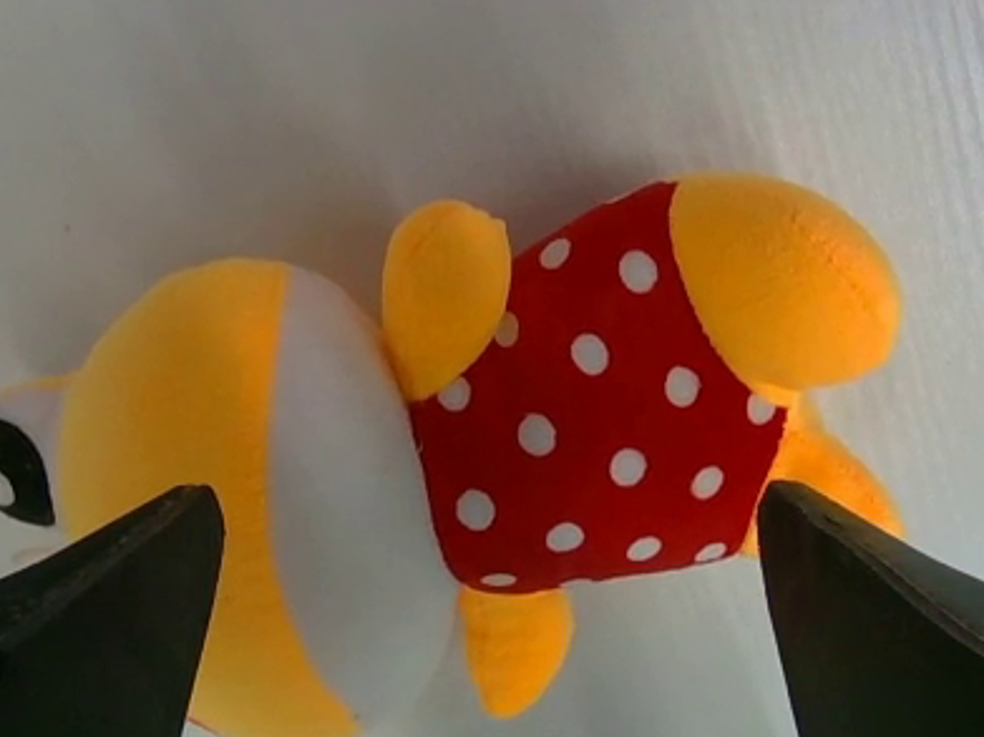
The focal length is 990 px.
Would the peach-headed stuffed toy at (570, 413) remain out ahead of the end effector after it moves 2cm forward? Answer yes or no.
Yes.
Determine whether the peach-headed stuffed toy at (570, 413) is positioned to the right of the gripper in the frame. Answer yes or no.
Yes.
